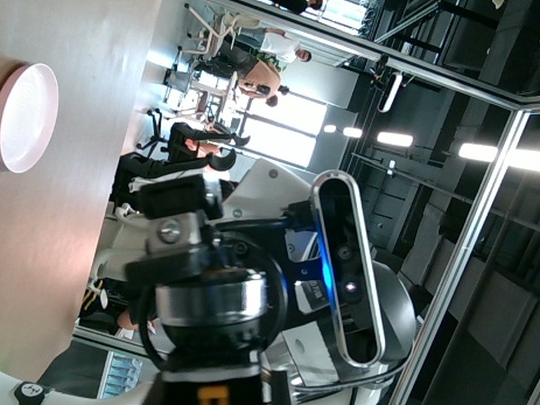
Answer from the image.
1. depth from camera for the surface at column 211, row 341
14.1 cm
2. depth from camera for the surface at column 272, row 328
24.4 cm
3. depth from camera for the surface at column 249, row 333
14.3 cm
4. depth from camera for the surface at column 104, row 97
116.4 cm
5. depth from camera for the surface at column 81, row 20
89.4 cm
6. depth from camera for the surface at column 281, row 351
34.3 cm
